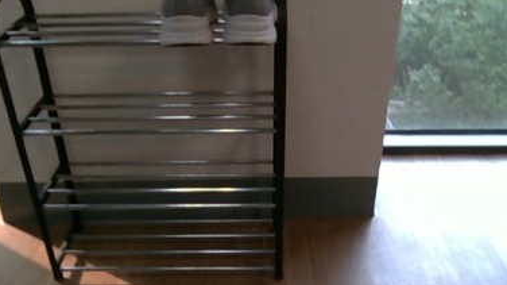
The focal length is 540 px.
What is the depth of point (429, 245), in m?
1.21
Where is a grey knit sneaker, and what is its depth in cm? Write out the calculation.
Position in the image: (188, 2)
Edges: (162, 1), (215, 1)
Span in pixels = 215 - 162 = 53 px
Real span: about 8.5 cm
Distance = focal length * real span / span in pixels = 540 * 8.5 / 53 = 86.6 cm
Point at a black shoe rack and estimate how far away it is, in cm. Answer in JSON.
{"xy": [92, 191], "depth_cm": 124.5}
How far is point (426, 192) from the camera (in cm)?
140.0
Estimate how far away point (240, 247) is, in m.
1.19
